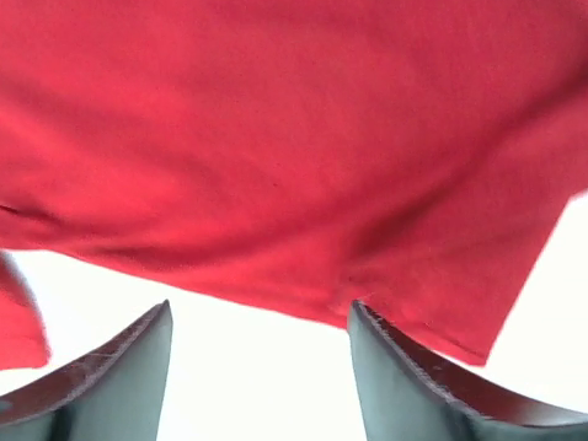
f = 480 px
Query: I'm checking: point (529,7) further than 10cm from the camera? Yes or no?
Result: Yes
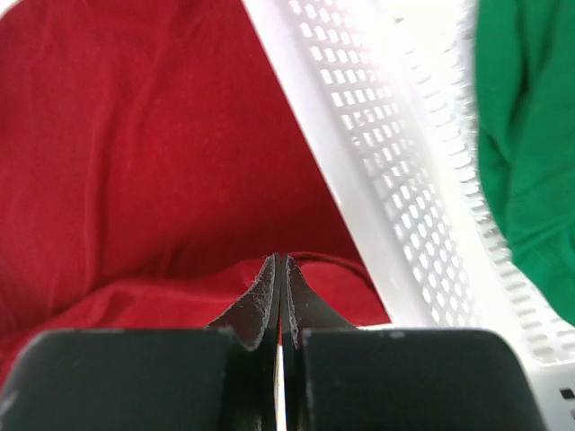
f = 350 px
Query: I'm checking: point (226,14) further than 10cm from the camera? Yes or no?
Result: Yes
